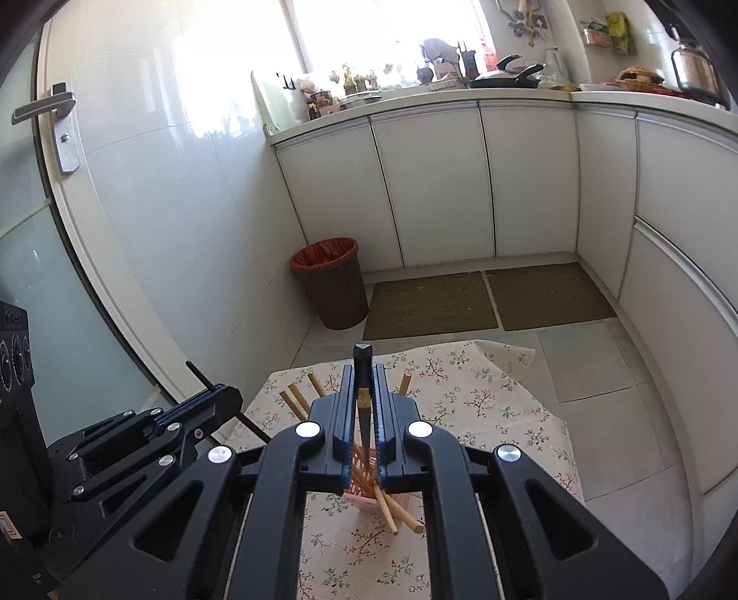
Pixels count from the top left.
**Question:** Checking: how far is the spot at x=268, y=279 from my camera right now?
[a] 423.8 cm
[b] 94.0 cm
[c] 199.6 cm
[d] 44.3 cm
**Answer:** b

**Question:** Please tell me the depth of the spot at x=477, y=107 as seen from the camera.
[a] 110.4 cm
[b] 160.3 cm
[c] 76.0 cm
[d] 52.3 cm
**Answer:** c

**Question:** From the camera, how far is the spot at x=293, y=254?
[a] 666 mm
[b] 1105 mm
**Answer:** b

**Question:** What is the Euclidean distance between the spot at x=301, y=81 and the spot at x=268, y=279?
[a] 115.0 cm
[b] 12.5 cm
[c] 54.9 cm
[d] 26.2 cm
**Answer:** a

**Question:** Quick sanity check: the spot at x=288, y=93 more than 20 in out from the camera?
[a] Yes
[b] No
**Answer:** a

